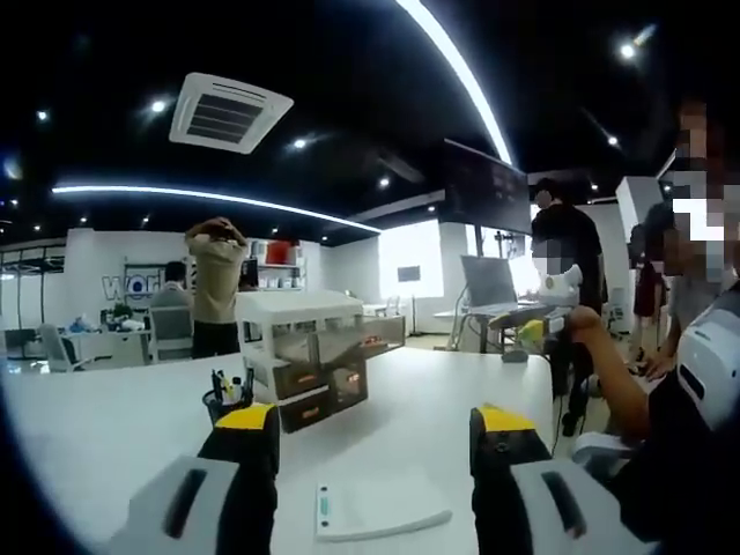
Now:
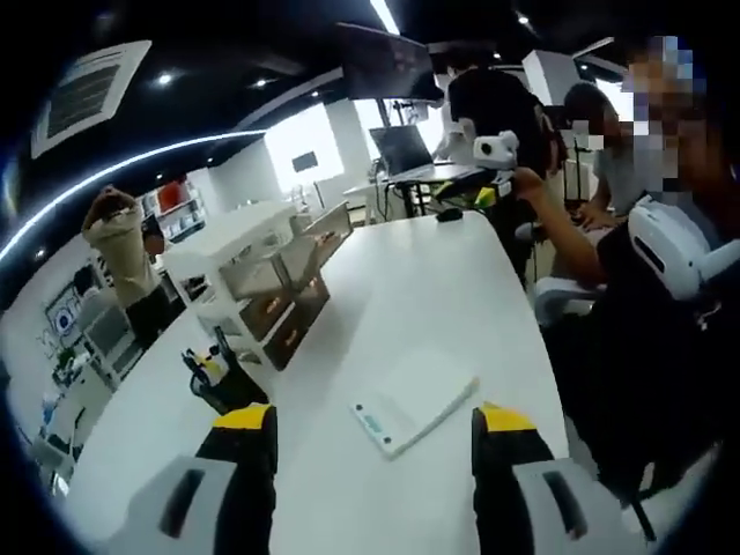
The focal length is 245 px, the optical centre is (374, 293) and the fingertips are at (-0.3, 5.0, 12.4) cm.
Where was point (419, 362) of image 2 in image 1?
[405, 479]
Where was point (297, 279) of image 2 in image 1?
[326, 362]
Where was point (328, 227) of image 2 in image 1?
[378, 332]
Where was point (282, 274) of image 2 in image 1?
[313, 352]
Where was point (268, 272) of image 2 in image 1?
[306, 345]
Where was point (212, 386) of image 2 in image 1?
[222, 405]
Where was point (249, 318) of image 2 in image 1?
[279, 377]
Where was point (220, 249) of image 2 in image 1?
[280, 310]
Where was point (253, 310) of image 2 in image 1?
[287, 373]
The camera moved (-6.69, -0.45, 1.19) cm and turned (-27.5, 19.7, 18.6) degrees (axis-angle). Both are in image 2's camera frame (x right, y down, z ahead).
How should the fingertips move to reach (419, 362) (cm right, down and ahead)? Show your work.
Match in image 1: (405, 479)
Lens distortion: too large to triangulate
Depth ≈ 32.0 cm
Right of the camera ≈ 6.1 cm
Down from the camera ≈ 9.4 cm
From the fingertips = (right, down, depth) − fingertips = (6.1, 9.4, 32.0) − (-0.3, 5.0, 12.4) = (6.4, 4.4, 19.6) cm
Between the fingers? no
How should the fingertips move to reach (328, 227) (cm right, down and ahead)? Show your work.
Match in image 1: (378, 332)
Lens distortion: small
Corrected for the turn = (378, 332) rotated by (27.5, -19.7, -18.6) degrees = (282, 222)
Disparity in x = 282 − 328 = -46 px
Pixels from centre = 282 − 374 = -92 px
Depth = (focal length × move right − pixels from centre × move ahead) / disparity = (245 × (-6.69) − (-92) × 1.19) / (-46) = (-1639.05 − (-109.48)) / (-46) = -1529.57 / (-46) = 33.3 cm
Right of the camera ≈ -6.4 cm
Down from the camera ≈ -9.4 cm
From the fingertips = (right, down, depth) − fingertips = (-6.4, -9.4, 33.3) − (-0.3, 5.0, 12.4) = (-6.1, -14.4, 20.9) cm
Between the fingers? no
